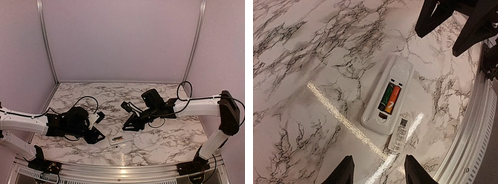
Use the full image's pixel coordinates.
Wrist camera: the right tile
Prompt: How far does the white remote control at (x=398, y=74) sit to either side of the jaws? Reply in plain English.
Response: 1 inch right to line up with the white remote control at (x=398, y=74).

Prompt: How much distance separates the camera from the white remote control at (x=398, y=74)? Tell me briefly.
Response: 8 inches, roughly.

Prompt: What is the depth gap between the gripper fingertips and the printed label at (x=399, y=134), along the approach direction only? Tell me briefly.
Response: 3 inches ahead.

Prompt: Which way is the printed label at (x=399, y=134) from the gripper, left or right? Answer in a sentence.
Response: The answer is right.

